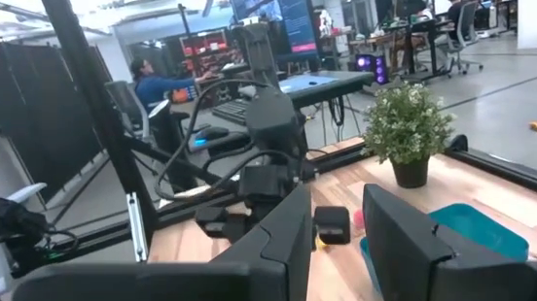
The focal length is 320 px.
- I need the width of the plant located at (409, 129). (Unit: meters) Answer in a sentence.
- The width of the plant located at (409, 129) is 0.152 meters.
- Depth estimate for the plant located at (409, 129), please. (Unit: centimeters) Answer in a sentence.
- The camera sees the plant located at (409, 129) at a depth of 59.8 centimeters.
